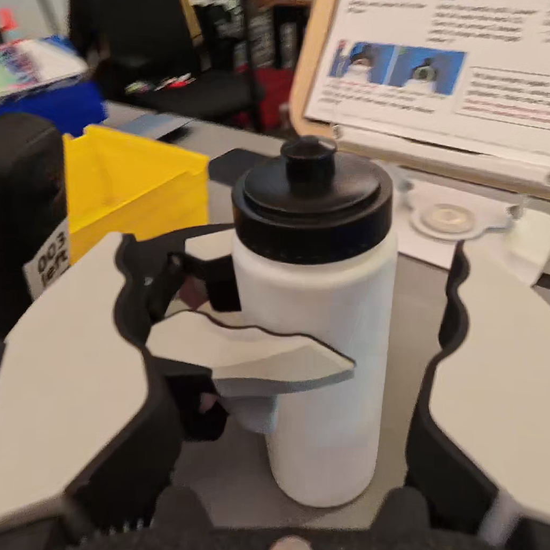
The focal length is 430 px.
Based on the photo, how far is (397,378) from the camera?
13.51 inches

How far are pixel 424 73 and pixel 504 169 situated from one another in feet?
0.386

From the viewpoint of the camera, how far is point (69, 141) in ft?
1.776

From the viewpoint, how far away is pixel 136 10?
1.770m

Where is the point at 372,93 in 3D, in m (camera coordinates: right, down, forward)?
(0.094, -0.174, 0.400)

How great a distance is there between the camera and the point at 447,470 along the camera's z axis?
6.7cm

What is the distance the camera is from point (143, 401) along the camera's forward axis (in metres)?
0.074

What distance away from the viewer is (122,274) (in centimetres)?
10.4

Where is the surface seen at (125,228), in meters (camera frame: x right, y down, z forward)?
(-0.136, -0.044, 0.407)

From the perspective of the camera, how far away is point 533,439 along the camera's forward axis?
66 mm

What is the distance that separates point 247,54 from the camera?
1114mm

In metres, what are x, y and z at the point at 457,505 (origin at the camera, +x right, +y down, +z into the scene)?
(0.029, 0.036, 0.068)

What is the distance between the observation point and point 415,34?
37.6 cm
